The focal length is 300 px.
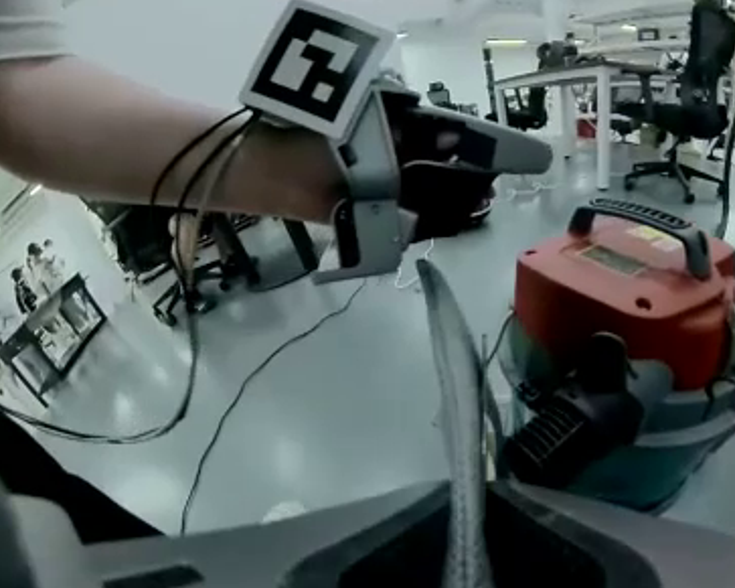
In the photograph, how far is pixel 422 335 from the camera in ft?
3.120

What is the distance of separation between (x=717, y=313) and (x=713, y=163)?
3406mm

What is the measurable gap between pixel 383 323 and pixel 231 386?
0.605 metres

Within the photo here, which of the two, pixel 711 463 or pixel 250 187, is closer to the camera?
pixel 250 187

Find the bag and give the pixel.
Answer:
(446,365)

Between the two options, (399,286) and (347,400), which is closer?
(347,400)

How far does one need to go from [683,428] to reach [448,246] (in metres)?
1.310

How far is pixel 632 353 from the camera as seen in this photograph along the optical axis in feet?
0.506

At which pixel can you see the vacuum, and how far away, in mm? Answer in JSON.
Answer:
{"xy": [640, 303], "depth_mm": 157}

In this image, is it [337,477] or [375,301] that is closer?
[337,477]

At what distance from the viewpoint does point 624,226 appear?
250 mm

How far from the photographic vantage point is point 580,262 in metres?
0.217

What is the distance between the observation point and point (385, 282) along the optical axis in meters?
1.302

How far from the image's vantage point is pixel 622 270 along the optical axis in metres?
0.189

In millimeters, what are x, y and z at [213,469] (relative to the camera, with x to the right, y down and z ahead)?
(-478, 480, 824)

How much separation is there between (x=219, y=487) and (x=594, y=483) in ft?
2.980

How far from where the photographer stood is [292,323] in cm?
132.4

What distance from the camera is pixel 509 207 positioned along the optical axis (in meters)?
1.613

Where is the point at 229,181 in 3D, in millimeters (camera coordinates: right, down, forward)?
(-97, -76, 213)
